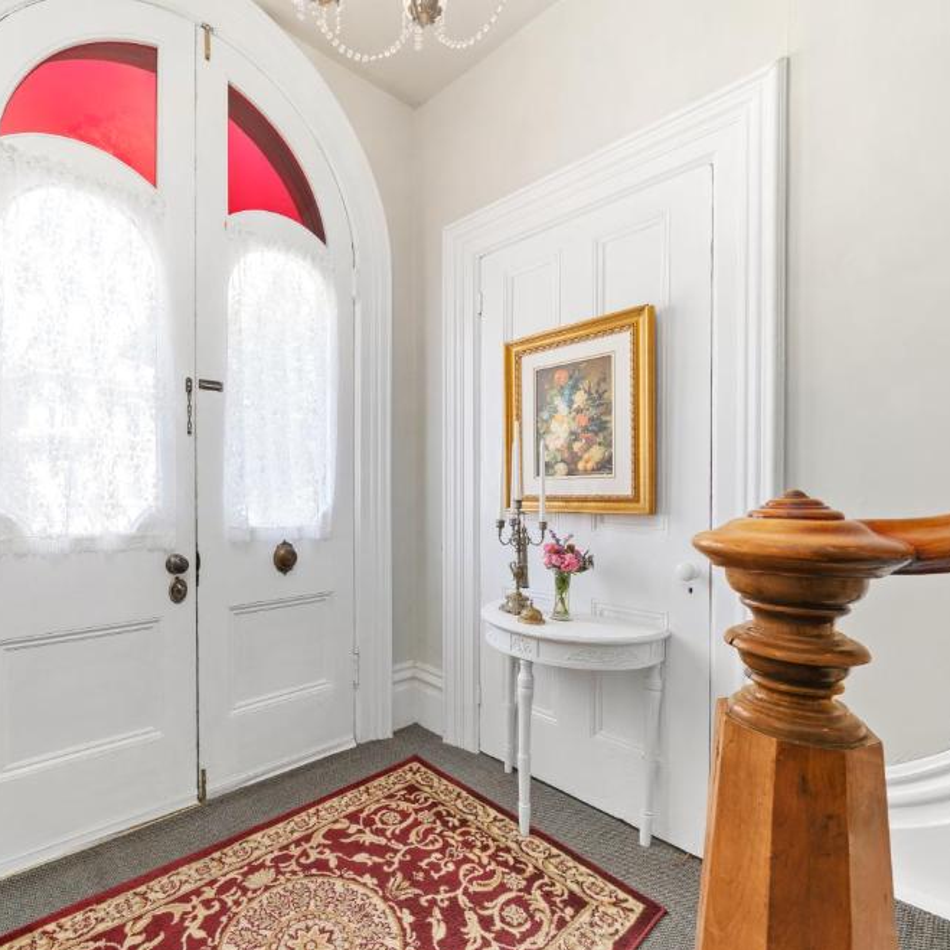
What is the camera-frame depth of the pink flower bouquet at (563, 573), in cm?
195.5
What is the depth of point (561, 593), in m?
1.976
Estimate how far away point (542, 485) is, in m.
1.924
